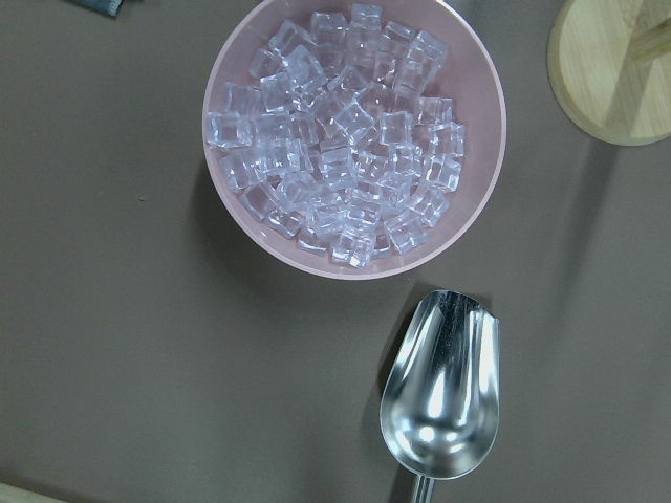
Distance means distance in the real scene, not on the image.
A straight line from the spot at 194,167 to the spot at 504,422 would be 0.352 meters long.
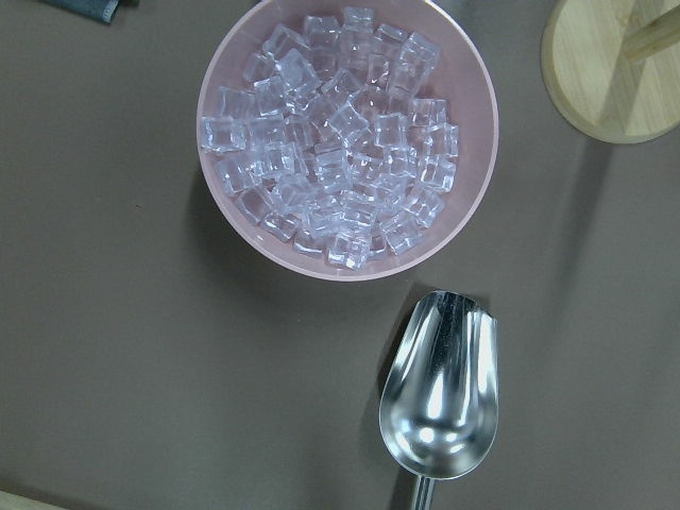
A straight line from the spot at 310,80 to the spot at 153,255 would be 0.197 meters long.
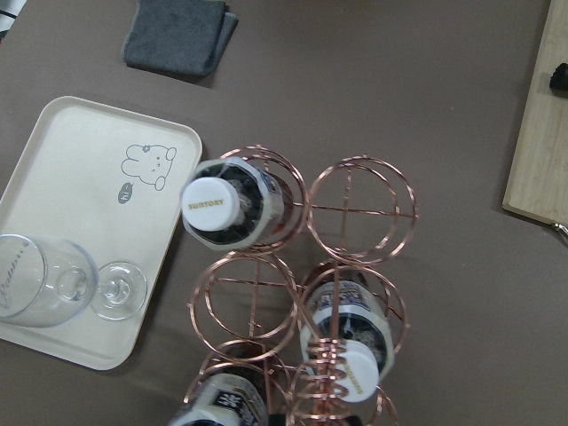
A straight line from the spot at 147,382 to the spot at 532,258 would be 0.472 meters long.
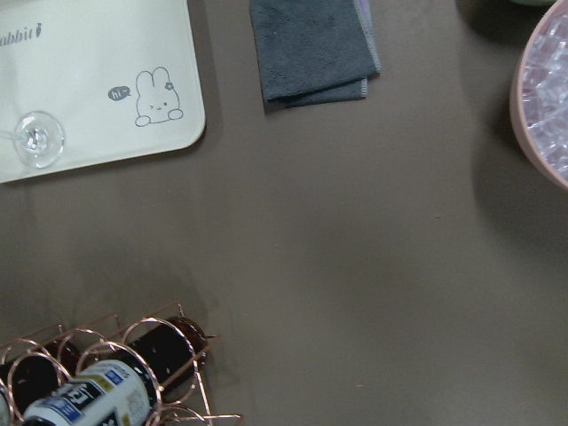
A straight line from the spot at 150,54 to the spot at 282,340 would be 0.365 meters long.
